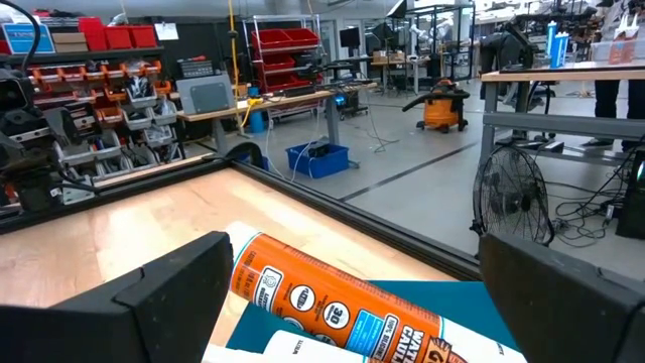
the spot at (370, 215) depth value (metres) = 0.46
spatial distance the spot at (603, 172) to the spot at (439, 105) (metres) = 1.80
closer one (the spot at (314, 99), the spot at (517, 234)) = spot at (517, 234)
